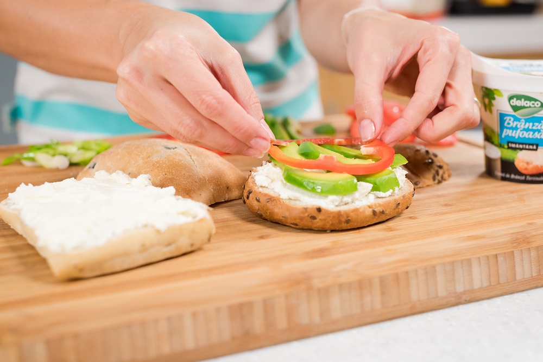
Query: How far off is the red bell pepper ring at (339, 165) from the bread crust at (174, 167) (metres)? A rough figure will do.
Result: Somewhere around 0.12m.
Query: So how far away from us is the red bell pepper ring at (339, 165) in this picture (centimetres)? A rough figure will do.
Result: Roughly 51cm.
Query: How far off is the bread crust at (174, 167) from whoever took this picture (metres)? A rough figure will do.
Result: 0.55m, roughly.
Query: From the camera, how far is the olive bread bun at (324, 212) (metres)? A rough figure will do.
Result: Looks like 0.49m.
